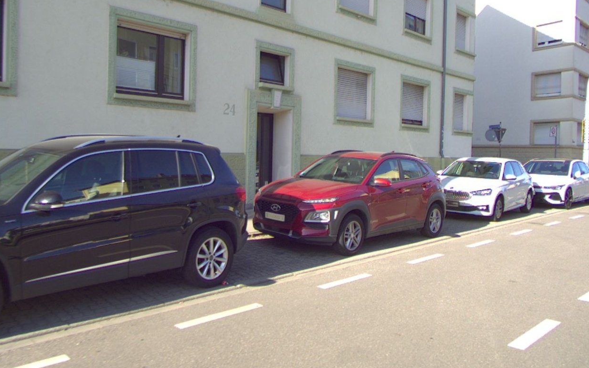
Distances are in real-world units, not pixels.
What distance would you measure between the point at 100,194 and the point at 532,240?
7.70 m

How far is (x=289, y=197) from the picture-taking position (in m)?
7.37

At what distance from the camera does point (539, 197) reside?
597 inches

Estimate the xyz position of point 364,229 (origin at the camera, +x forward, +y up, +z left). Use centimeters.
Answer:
(773, -69, -108)

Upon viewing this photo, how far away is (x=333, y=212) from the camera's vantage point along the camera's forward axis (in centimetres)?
714

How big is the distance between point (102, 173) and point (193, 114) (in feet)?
16.6

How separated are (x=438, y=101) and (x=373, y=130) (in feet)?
14.1

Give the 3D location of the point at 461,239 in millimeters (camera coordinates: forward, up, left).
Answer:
(9127, -946, -2984)

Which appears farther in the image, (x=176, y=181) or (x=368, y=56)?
(x=368, y=56)

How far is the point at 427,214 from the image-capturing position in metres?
9.12

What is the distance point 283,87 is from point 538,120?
26.4 metres

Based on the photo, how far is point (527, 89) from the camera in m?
33.3

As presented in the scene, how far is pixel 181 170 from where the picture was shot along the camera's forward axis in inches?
208

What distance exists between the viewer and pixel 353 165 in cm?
821

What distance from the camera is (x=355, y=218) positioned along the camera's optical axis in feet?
24.4

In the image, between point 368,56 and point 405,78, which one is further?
point 405,78

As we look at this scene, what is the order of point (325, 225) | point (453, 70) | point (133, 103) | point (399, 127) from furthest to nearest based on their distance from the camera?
point (453, 70) → point (399, 127) → point (133, 103) → point (325, 225)

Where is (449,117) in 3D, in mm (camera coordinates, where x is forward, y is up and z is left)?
(18900, 2491, -5849)

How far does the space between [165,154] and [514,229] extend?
8029mm

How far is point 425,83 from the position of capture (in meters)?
17.7

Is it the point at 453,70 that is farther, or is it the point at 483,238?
the point at 453,70

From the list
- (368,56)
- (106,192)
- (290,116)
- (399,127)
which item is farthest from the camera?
(399,127)

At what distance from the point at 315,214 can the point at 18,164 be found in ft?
14.3
